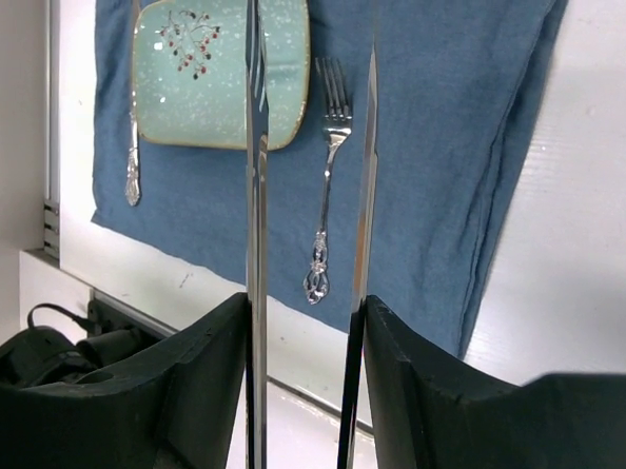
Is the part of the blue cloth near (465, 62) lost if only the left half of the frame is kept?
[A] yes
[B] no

A

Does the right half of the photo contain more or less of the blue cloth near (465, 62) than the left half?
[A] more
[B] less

A

